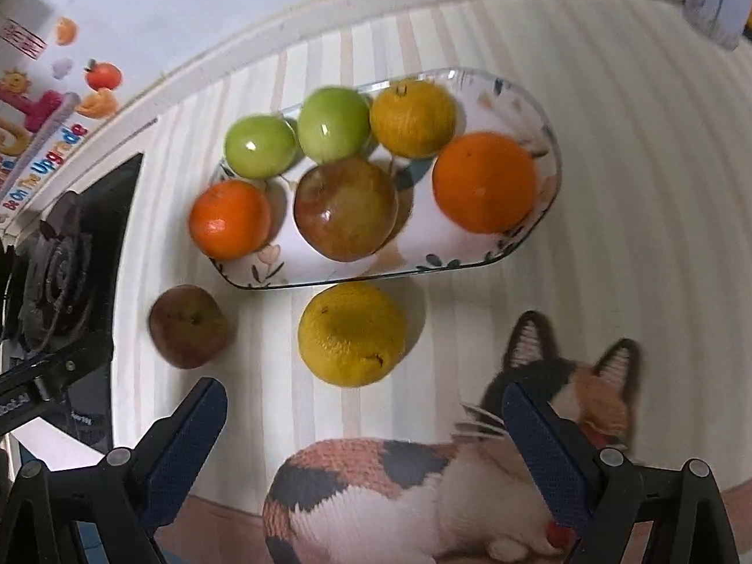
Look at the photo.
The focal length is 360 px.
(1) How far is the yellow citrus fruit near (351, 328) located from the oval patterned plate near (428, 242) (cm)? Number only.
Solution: 8.2
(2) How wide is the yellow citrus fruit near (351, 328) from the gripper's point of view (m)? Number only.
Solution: 0.059
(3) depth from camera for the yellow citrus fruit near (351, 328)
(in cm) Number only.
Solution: 18.1
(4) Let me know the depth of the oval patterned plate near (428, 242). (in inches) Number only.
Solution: 8.9
